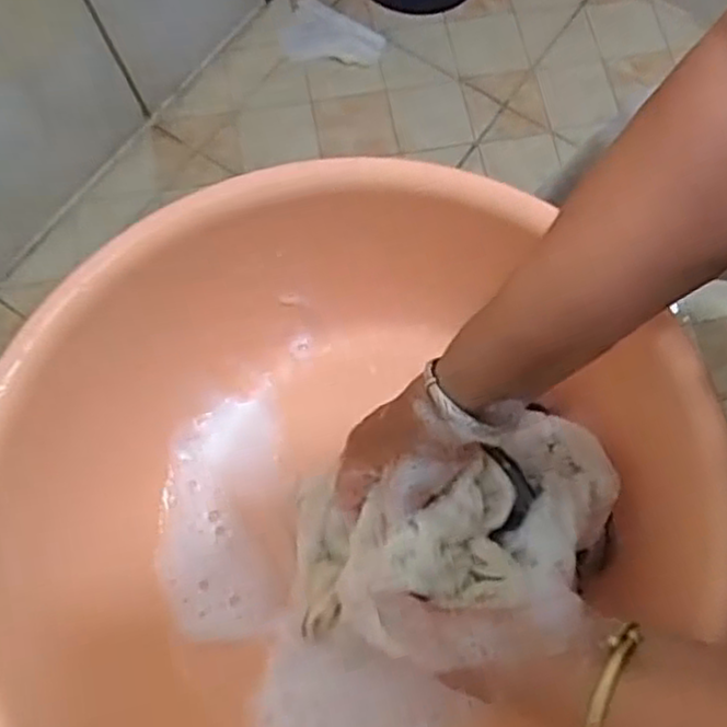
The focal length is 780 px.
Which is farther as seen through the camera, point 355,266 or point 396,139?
point 396,139

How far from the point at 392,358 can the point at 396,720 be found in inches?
9.06

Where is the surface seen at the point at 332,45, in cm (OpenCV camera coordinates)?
(-4.1, -48.6, 120.1)

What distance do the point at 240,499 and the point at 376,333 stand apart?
5.60 inches

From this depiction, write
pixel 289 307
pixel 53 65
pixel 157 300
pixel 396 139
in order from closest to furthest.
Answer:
pixel 157 300 → pixel 289 307 → pixel 53 65 → pixel 396 139

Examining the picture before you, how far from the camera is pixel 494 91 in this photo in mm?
1136

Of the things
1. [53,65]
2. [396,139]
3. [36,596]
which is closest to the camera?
[36,596]

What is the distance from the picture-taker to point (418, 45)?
1183 mm

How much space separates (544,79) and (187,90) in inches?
20.38

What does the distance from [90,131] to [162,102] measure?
0.348ft

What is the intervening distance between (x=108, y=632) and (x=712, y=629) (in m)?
0.315

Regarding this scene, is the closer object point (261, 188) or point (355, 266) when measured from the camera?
point (261, 188)

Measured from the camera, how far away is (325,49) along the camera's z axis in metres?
1.203

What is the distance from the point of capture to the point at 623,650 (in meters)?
0.318

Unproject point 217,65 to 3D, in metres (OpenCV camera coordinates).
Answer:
(-0.203, -0.432, 1.163)

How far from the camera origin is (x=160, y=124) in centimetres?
115.5

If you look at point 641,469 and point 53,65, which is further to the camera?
point 53,65

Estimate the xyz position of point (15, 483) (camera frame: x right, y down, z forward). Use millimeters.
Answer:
(-168, 59, 421)

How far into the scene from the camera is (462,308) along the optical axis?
51.9cm

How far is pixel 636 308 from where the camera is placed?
0.333 meters

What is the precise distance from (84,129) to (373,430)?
85.6cm

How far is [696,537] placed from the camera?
455 mm

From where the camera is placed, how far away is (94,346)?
1.516 feet
